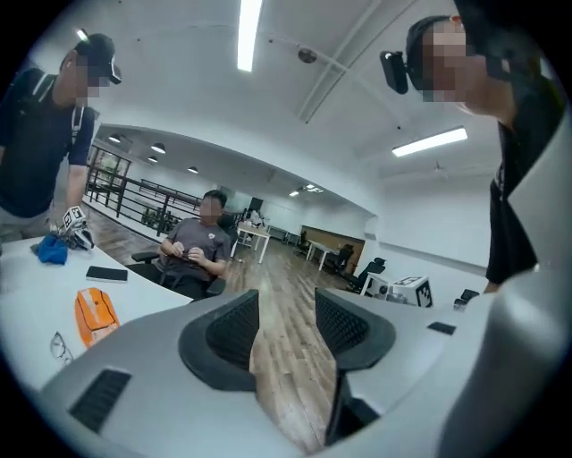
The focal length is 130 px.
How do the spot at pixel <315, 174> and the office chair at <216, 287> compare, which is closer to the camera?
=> the office chair at <216, 287>
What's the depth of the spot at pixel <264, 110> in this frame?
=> roughly 7.3 ft
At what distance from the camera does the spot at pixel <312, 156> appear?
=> roughly 8.4 ft
